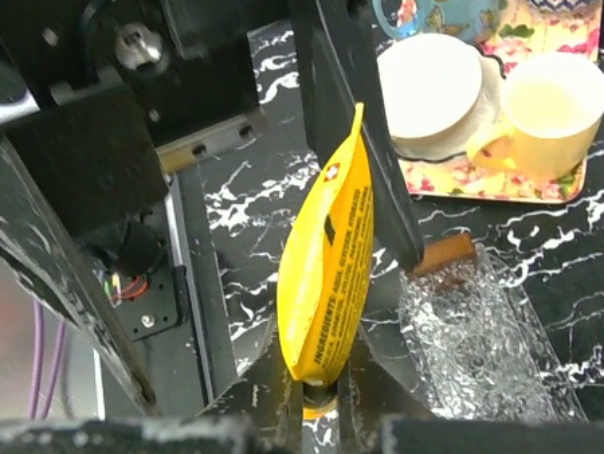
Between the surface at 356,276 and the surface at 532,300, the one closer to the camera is the surface at 356,276.
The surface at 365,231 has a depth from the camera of 0.09 metres.
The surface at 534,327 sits 0.45 metres from the camera.
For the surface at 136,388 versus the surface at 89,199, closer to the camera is the surface at 136,388.
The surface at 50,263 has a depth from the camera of 0.14 metres.
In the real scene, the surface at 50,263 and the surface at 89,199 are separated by 0.05 metres, point to point.
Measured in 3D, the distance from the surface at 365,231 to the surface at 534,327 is 0.42 metres.
